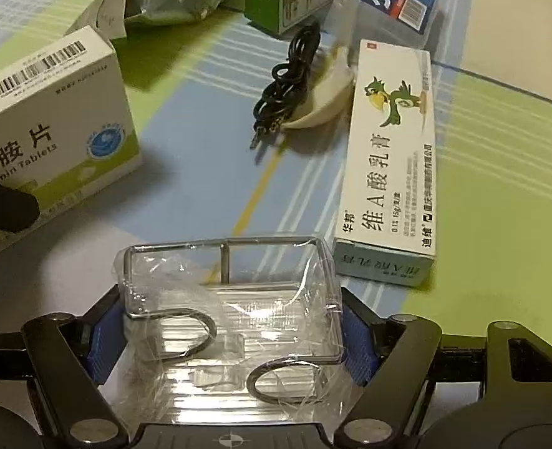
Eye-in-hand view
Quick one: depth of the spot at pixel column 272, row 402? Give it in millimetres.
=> The camera is separated from the spot at pixel column 272, row 402 by 116 millimetres.
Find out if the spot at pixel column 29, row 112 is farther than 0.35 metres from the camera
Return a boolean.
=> False
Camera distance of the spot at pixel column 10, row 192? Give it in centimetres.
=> Seen from the camera, the spot at pixel column 10, row 192 lies at a depth of 15.9 centimetres.
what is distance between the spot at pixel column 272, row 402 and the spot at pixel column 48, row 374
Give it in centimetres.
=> The distance separating the spot at pixel column 272, row 402 and the spot at pixel column 48, row 374 is roughly 6.2 centimetres.
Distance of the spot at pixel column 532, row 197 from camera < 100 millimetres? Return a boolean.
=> False
